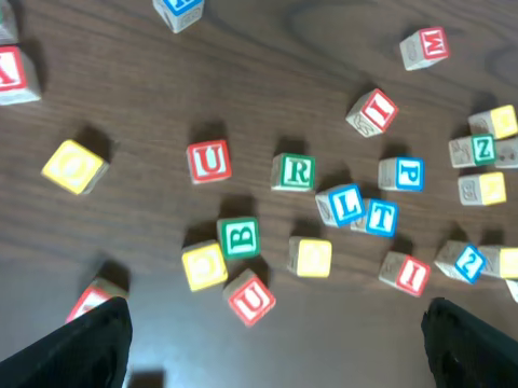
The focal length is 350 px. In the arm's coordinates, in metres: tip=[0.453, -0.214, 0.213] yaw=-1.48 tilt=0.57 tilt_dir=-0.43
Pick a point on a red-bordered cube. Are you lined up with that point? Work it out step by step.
Red-bordered cube: pixel (208, 154)
Where the gripper would land: (199, 243)
Error right in the image ≈ 0.005 m
Error up in the image ≈ 0.070 m
Image right, in the arm's axes = (cos(yaw), sin(yaw)) = (cos(-1.48), sin(-1.48)) = (0.091, -0.996)
Image up, in the arm's axes = (-sin(yaw), cos(yaw)) = (0.996, 0.091)
Move = error right * image right + error up * image up = 0.005 * (0.091, -0.996) + 0.070 * (0.996, 0.091) = (0.070, 0.001) m
Target = tip + move = (0.453, -0.214) + (0.070, 0.001) = (0.523, -0.213) m
Length of the move = sqrt(0.070^2 + 0.001^2) = 0.070 m
Lined up (within 0.02 m)? 0.070 >= 0.02, so no
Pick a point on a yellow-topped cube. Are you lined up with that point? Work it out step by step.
Yellow-topped cube: pixel (73, 168)
Where the gripper would land: (199, 243)
Error right in the image ≈ -0.089 m
Error up in the image ≈ 0.055 m
Image right, in the arm's axes = (cos(yaw), sin(yaw)) = (cos(-1.48), sin(-1.48)) = (0.091, -0.996)
Image up, in the arm's axes = (-sin(yaw), cos(yaw)) = (0.996, 0.091)
Move = error right * image right + error up * image up = -0.089 * (0.091, -0.996) + 0.055 * (0.996, 0.091) = (0.047, 0.094) m
Target = tip + move = (0.453, -0.214) + (0.047, 0.094) = (0.500, -0.120) m
Length of the move = sqrt(0.047^2 + 0.094^2) = 0.105 m
Lined up (within 0.02 m)? 0.105 >= 0.02, so no
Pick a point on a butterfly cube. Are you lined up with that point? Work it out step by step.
Butterfly cube: pixel (373, 112)
Where the gripper would land: (199, 243)
Error right in the image ≈ 0.152 m
Error up in the image ≈ 0.116 m
Image right, in the arm's axes = (cos(yaw), sin(yaw)) = (cos(-1.48), sin(-1.48)) = (0.091, -0.996)
Image up, in the arm's axes = (-sin(yaw), cos(yaw)) = (0.996, 0.091)
Move = error right * image right + error up * image up = 0.152 * (0.091, -0.996) + 0.116 * (0.996, 0.091) = (0.129, -0.141) m
Target = tip + move = (0.453, -0.214) + (0.129, -0.141) = (0.582, -0.355) m
Length of the move = sqrt(0.129^2 + (-0.141)^2) = 0.191 m
Lined up (within 0.02 m)? 0.191 >= 0.02, so no
